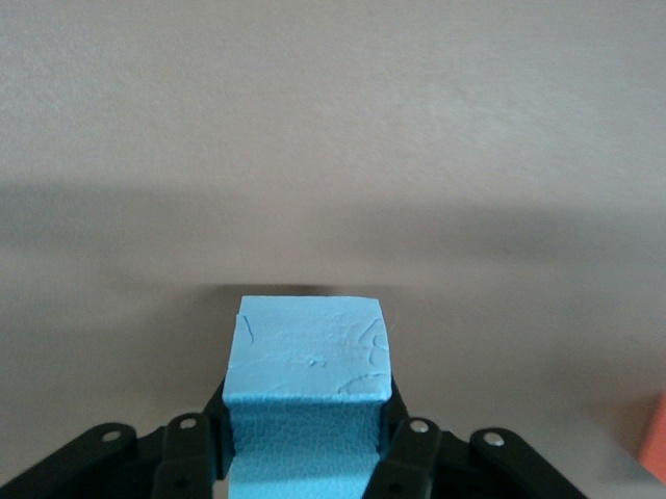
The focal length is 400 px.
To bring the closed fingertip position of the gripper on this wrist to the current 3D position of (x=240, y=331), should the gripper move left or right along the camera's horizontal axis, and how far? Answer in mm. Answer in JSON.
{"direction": "left", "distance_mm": 25}

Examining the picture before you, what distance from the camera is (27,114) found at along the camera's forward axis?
0.172 metres

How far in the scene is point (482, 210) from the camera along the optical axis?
0.704 ft

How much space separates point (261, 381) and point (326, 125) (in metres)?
0.122

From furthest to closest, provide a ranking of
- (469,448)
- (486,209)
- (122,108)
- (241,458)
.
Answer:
1. (486,209)
2. (122,108)
3. (241,458)
4. (469,448)

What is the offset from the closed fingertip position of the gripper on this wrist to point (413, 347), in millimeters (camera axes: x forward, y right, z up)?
(61, 54, 10)

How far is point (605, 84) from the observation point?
0.690 feet

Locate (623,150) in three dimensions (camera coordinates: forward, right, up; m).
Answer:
(0.220, 0.158, 0.057)

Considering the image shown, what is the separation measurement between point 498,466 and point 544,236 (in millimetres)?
160

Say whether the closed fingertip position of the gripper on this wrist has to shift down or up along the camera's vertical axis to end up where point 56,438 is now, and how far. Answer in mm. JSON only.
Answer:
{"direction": "down", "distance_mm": 32}

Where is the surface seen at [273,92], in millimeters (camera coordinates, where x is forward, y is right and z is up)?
(186, -29, 75)

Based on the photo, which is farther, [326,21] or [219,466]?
[326,21]

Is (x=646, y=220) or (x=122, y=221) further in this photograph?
(x=646, y=220)

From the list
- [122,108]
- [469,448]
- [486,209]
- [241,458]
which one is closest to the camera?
[469,448]

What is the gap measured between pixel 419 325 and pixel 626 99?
16.5cm

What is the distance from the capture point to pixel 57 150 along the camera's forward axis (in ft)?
0.578

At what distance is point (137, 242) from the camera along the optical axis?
0.623ft

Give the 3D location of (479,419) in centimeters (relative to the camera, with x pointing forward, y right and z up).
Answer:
(24.3, 8.7, -10.1)

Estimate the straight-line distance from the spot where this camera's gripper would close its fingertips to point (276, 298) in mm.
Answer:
46

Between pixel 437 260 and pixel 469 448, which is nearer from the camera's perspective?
pixel 469 448

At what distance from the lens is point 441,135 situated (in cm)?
20.3

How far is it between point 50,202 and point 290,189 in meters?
0.108

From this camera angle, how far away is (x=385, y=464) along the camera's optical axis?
93mm

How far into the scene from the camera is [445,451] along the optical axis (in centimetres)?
11.1

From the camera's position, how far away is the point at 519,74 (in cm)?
20.2

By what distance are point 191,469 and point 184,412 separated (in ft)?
0.442

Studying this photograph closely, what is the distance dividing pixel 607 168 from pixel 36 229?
0.291 meters
